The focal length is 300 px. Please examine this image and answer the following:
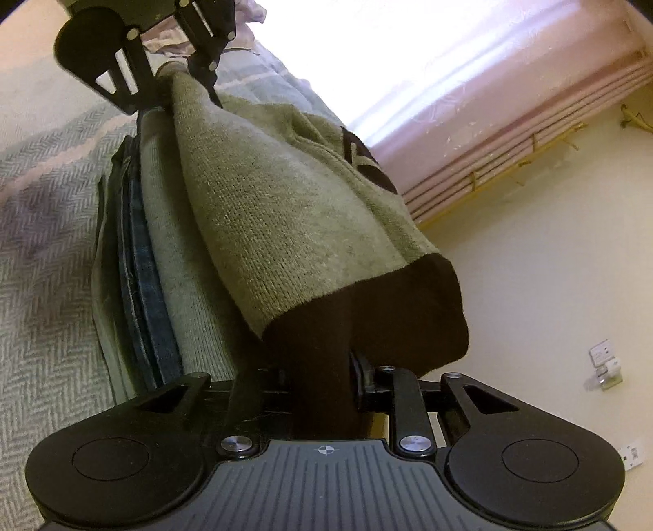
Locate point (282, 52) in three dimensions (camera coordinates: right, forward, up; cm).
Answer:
(-26.2, 152.5, 148.1)

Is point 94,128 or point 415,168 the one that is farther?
point 415,168

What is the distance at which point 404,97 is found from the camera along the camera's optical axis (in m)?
1.64

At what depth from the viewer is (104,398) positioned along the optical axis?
0.651 ft

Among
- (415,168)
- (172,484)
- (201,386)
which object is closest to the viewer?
(172,484)

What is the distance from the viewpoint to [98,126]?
0.32 metres

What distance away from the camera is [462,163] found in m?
1.84

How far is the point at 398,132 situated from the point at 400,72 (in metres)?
0.43

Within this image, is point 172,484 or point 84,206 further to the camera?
point 84,206

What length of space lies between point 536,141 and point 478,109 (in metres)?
0.50

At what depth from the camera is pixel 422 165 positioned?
6.322ft

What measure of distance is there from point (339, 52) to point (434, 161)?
3.213 ft

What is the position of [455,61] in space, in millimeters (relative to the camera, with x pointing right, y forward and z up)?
(818, 1381, 1371)

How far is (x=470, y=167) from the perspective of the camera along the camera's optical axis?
185.0cm

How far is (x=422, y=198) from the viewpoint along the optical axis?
2.10m

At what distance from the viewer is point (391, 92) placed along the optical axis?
5.354ft

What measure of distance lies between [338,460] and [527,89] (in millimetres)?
2254

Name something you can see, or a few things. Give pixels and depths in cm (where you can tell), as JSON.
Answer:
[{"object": "sweater", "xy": [285, 213]}, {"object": "dark brown hem", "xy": [367, 310]}, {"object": "pink curtain", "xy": [489, 102], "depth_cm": 150.3}, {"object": "socket", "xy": [603, 360]}]
